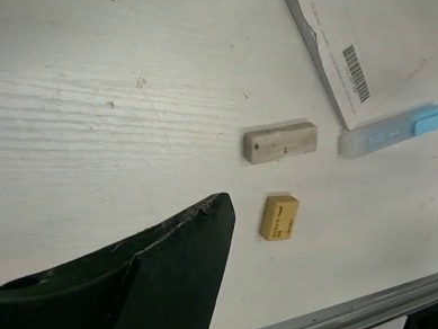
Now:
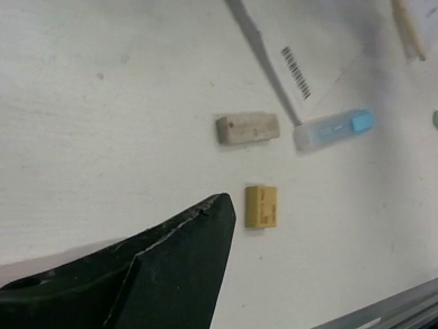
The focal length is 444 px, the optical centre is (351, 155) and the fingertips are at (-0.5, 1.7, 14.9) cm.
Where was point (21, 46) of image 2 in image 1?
[23, 83]
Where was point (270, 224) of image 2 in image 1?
[284, 237]
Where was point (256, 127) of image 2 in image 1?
[286, 146]
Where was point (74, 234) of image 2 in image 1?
[77, 253]
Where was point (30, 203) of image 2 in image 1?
[32, 232]
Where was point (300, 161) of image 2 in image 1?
[338, 167]
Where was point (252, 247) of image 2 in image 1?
[262, 252]
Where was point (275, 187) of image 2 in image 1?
[297, 201]
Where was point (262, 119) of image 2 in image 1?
[297, 136]
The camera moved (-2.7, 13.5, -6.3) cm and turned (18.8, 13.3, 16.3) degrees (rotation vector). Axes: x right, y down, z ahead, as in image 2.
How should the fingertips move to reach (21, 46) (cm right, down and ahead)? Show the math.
Match in image 1: (23, 83)
Lens distortion: small
Without the rotation = (23, 83) rotated by (-18.8, -13.3, -16.3) degrees = (-179, 371)
Parallax in y = 371 − 46 = 325 px
Pixels from centre = 371 − 155 = 216 px
Depth = (focal length × move down − pixels from centre × move ahead) / parallax = (444 × 13.5 − 216 × (-6.3)) / 325 = (5994 − (-1360.8)) / 325 = 7354.8 / 325 = 22.6 cm
Right of the camera ≈ -17.1 cm
Down from the camera ≈ -5.6 cm
From the fingertips = (right, down, depth) − fingertips = (-17.1, -5.6, 22.6) − (-0.5, 1.7, 14.9) = (-16.6, -7.3, 7.7) cm
Between the fingers? no
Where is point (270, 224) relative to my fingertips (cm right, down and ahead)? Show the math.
Match in image 1: (284, 237)
Lens distortion: small
Without the rotation = (284, 237) rotated by (-18.8, -13.3, -16.3) degrees = (211, 450)
Parallax in y = 450 − 224 = 226 px
Pixels from centre = 450 − 155 = 295 px
Depth = (focal length × move down − pixels from centre × move ahead) / parallax = (444 × 13.5 − 295 × (-6.3)) / 226 = (5994 − (-1858.5)) / 226 = 7852.5 / 226 = 34.7 cm
Right of the camera = (x − centre x) × depth / focal length = (270 − 351) × 34.7 / 444 = -6.3 cm
Down from the camera = (y − centre y) × depth / focal length = (224 − 155) × 34.7 / 444 = 5.4 cm
From the fingertips = (right, down, depth) − fingertips = (-6.3, 5.4, 34.7) − (-0.5, 1.7, 14.9) = (-5.8, 3.7, 19.8) cm
Between the fingers? no
